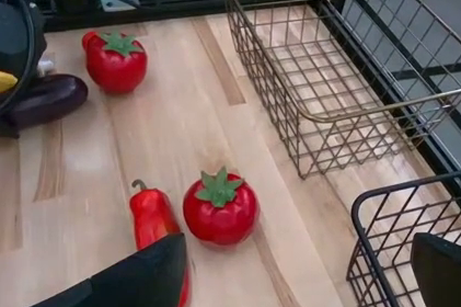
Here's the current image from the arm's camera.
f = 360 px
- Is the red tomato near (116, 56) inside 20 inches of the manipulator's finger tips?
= Yes.
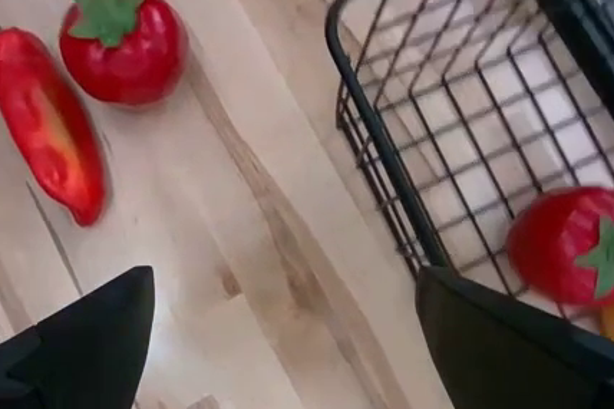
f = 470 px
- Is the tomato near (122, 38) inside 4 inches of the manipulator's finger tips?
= No.
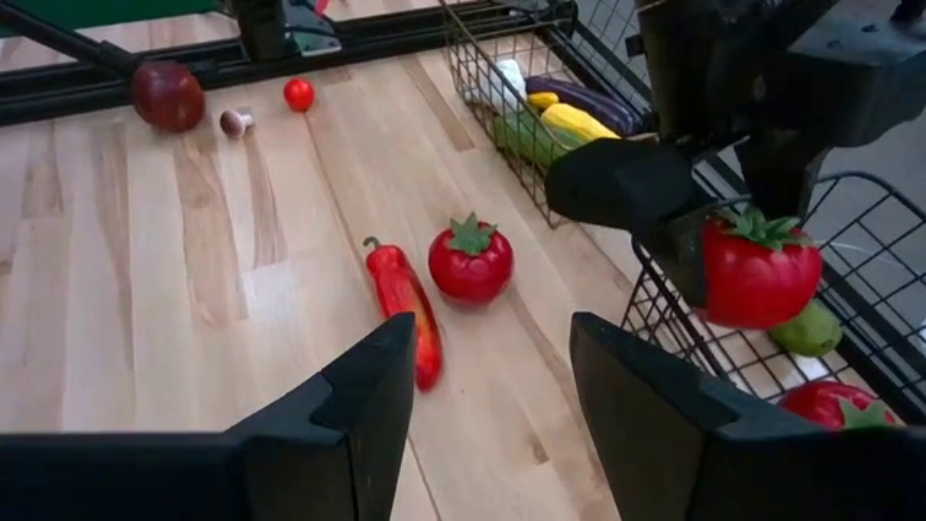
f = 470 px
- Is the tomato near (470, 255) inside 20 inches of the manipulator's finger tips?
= Yes.
